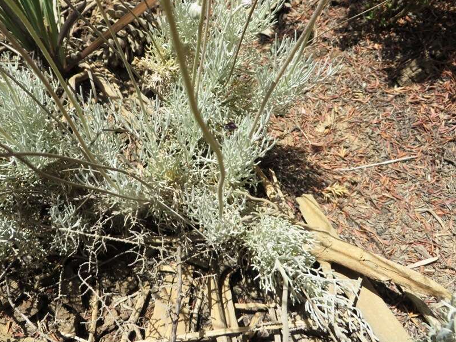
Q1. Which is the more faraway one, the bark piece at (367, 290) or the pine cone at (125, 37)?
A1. pine cone

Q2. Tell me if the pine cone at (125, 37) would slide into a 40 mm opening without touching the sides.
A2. no

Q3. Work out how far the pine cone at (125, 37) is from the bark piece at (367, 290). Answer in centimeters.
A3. 50.0

